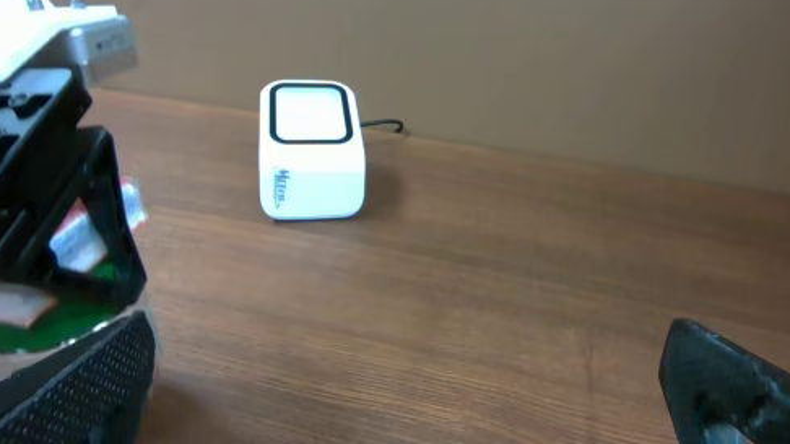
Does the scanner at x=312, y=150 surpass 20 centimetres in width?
no
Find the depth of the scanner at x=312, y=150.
Around 17.6 inches.
